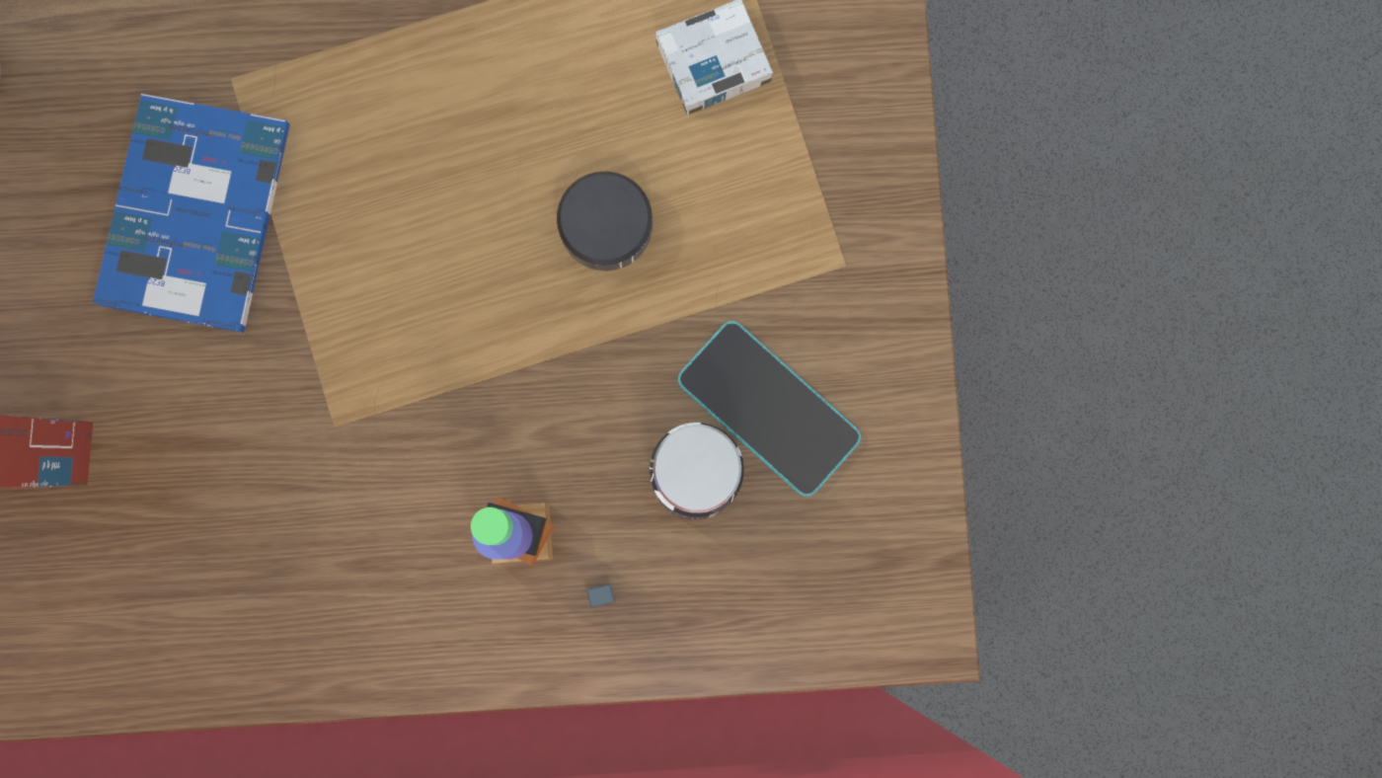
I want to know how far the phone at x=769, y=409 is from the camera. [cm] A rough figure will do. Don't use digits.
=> One hundred thirty-six centimetres
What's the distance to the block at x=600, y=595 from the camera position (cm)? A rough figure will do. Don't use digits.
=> One hundred thirty-three centimetres
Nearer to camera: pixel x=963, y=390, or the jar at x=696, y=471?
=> The jar at x=696, y=471
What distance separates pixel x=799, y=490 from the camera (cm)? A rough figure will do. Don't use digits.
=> One hundred thirty-five centimetres
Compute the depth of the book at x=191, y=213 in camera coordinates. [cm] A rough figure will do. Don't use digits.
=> One hundred thirty-seven centimetres
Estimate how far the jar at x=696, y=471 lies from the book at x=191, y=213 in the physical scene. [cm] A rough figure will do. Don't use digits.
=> Fifty-two centimetres
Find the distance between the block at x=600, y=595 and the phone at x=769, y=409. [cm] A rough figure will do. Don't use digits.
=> Twenty-two centimetres
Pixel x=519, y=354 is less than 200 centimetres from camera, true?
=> Yep
